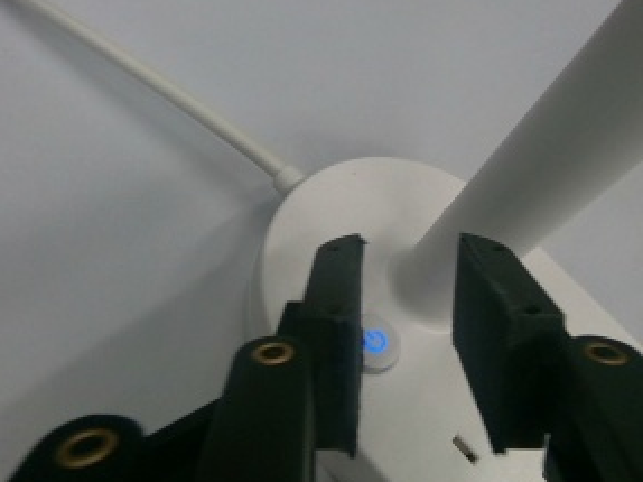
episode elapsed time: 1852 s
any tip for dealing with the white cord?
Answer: Keep the gripper clear of it so it doesn't snag or get pulled out.
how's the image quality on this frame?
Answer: Dim and a bit soft
Which is farther out, point <330, 84> or point <438, 285>?
Answer: point <330, 84>
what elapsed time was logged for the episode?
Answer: 1852 s
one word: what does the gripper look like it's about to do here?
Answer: Pressing
